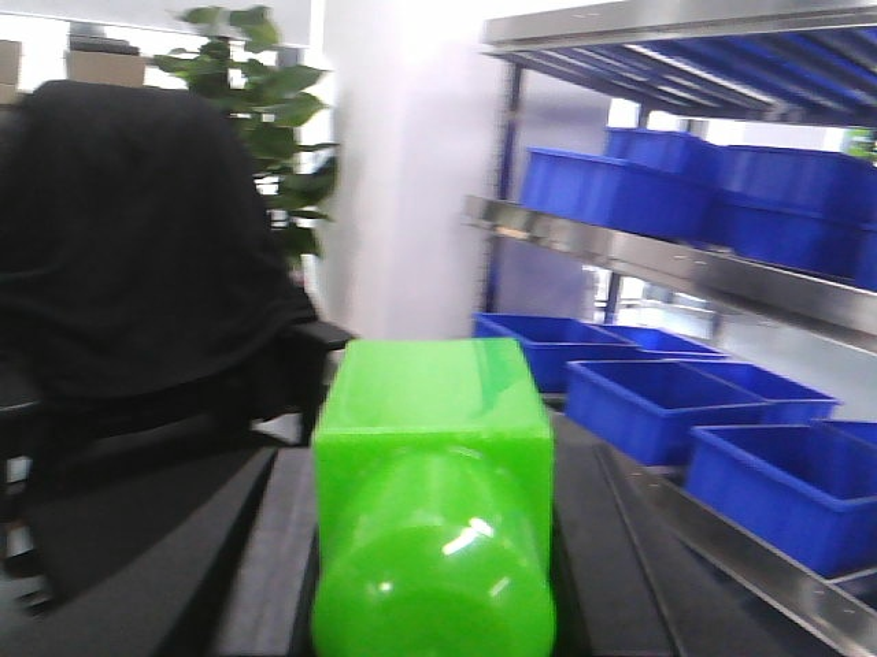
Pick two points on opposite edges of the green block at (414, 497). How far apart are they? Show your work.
True size ≈ 2.9 cm
Edges: (317, 497), (552, 497)
Apparent size = 552 − 317 = 235 px
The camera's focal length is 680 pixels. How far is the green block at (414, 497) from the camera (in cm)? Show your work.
Distance from the camera = focal length × true size / apparent size = 680 × 2.9 / 235 = 8.4 cm
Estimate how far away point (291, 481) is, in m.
0.100
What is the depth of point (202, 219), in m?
1.399
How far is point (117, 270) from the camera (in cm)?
121.0
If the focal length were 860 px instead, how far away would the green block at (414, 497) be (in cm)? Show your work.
Distance from the camera = focal length × true size / apparent size = 860 × 2.9 / 235 = 10.6 cm
